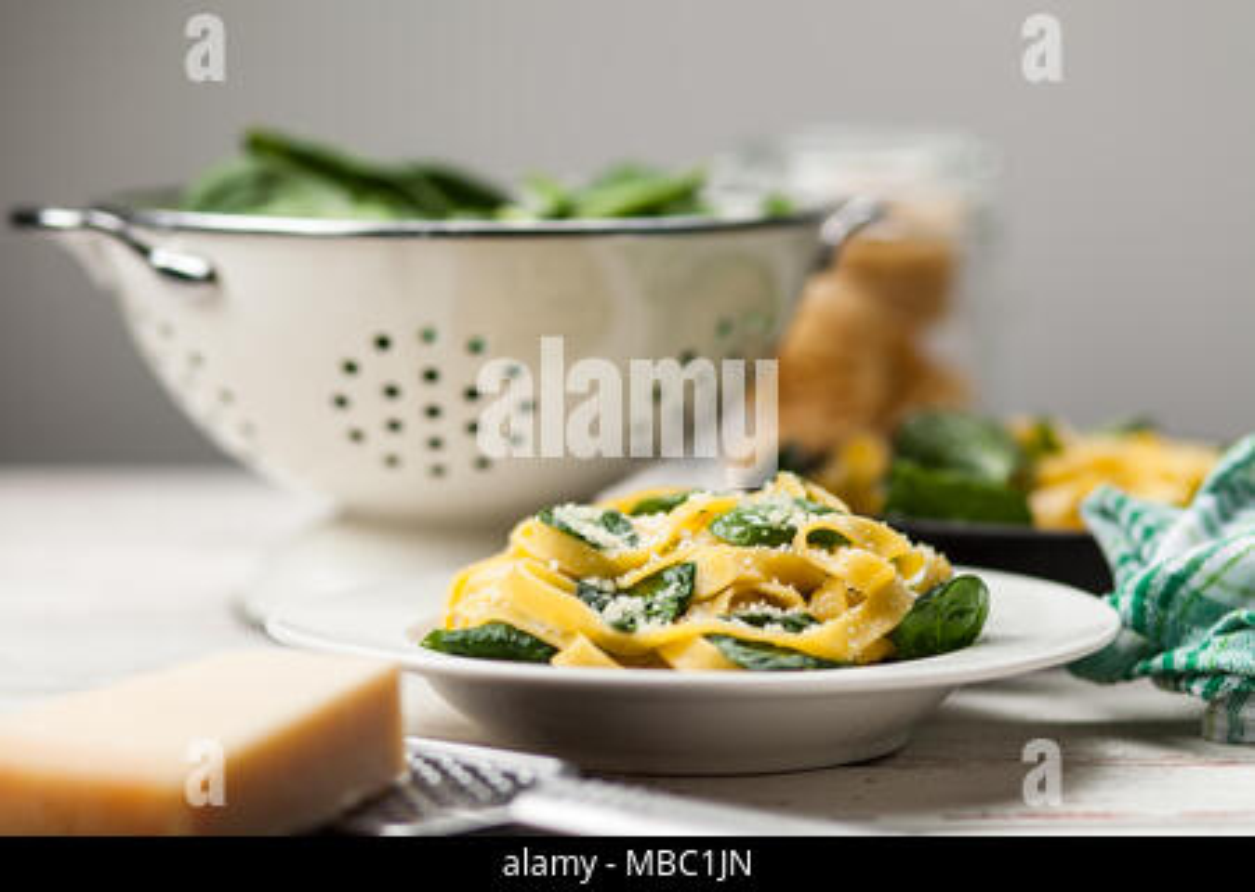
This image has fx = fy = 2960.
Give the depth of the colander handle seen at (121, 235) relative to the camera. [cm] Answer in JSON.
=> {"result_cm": 96.9}
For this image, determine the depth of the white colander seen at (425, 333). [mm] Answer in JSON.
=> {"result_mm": 963}
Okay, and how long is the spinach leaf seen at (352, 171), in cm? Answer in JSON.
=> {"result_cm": 7.6}
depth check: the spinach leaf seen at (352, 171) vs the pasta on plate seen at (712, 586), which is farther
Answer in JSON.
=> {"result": "spinach leaf"}
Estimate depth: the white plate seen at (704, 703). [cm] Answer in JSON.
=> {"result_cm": 76.5}
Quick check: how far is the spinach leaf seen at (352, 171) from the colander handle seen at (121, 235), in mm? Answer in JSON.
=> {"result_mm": 92}
